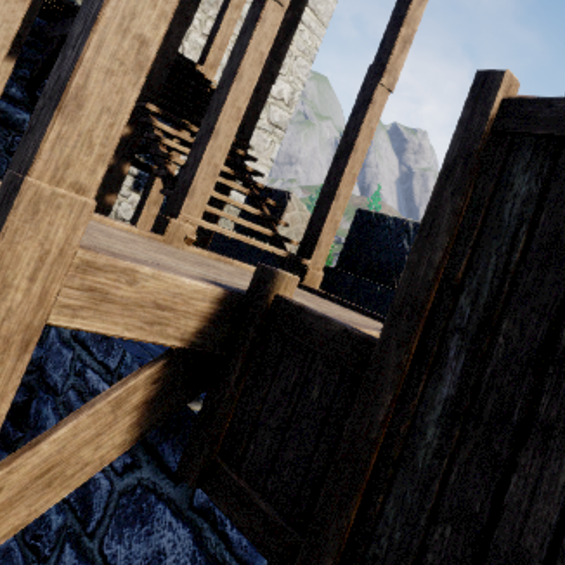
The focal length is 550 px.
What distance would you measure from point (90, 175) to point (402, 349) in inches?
56.1

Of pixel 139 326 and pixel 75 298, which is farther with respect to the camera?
pixel 139 326

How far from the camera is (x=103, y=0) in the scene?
2.25 meters

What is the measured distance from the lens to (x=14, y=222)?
2281mm

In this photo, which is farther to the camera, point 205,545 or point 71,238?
point 205,545

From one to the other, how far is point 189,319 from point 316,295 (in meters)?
3.71

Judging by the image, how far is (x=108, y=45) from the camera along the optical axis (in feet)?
7.47

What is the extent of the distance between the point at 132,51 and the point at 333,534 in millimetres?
2052

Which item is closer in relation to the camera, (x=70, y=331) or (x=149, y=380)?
(x=149, y=380)

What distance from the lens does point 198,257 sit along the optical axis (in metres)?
5.55

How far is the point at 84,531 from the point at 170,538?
3.06ft

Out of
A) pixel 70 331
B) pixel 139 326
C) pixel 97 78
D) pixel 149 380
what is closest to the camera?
pixel 97 78

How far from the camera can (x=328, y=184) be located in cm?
711

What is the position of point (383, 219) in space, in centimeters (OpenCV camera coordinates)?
(148, -92, 772)

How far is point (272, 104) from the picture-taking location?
14235 mm

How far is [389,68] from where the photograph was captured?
6829mm

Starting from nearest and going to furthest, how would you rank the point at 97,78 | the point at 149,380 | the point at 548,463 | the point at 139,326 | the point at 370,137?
the point at 548,463 → the point at 97,78 → the point at 139,326 → the point at 149,380 → the point at 370,137

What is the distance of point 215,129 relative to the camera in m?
5.84

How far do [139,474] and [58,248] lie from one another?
1.64 metres

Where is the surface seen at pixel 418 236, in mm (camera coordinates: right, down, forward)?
(564, -193, 2197)

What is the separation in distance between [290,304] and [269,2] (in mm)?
4314

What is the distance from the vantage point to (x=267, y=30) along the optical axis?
5842 mm

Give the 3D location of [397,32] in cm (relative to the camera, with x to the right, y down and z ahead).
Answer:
(151, -328, 682)
